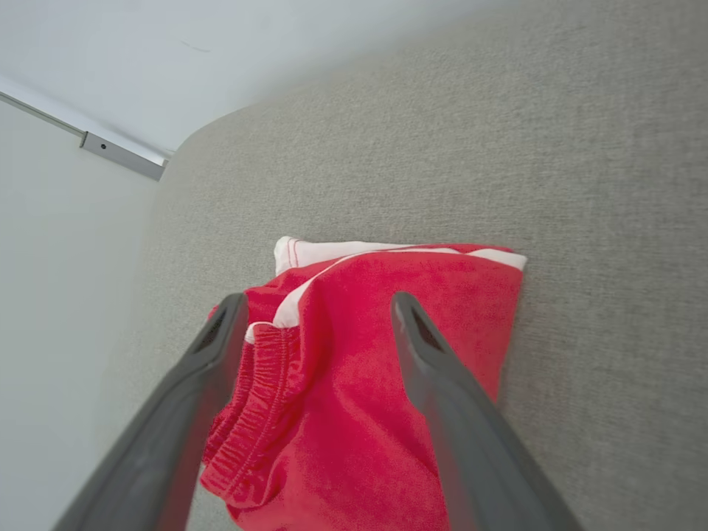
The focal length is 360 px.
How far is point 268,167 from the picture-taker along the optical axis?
0.308 m

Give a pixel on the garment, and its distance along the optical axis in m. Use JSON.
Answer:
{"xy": [376, 383], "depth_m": 0.155}

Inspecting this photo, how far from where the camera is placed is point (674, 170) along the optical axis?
14.0 centimetres

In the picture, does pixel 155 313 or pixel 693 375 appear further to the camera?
pixel 155 313

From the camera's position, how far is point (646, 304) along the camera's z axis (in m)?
0.131

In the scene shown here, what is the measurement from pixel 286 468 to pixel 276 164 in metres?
0.229

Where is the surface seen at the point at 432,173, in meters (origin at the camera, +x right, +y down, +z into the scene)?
(0.043, -0.050, 0.201)

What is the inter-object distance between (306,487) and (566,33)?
0.833 feet

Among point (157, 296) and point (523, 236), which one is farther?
point (157, 296)

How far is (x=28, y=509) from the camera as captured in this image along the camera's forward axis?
24.64 inches

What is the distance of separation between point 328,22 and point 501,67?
0.292 m

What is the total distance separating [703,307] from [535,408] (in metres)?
0.065

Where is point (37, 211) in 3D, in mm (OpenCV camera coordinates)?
(-632, -109, 663)

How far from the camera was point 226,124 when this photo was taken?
416mm

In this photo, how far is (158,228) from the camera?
1.413ft

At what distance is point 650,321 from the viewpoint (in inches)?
5.07

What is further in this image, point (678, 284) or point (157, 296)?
point (157, 296)

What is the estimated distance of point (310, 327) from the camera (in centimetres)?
17.3
